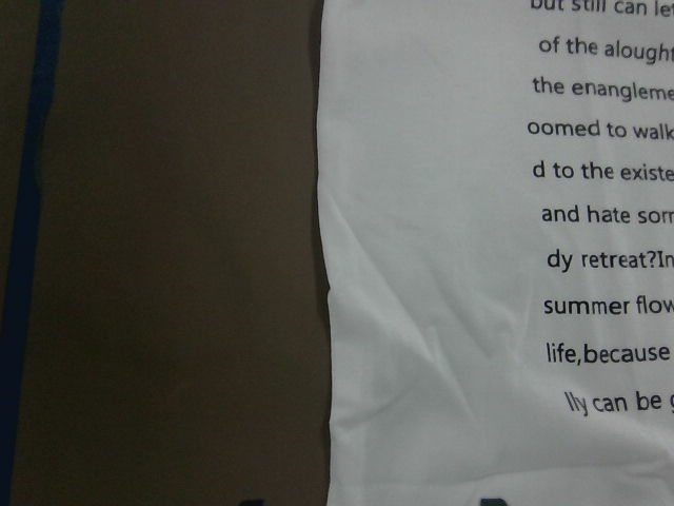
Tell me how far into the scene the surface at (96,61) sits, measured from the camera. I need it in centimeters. 21.8 cm
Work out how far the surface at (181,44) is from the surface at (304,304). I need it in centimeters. 13.1 cm
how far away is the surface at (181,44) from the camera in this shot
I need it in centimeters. 22.4 cm
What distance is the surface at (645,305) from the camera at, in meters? 0.239 m
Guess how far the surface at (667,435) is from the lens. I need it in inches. 9.0 in
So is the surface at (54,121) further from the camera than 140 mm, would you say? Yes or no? Yes
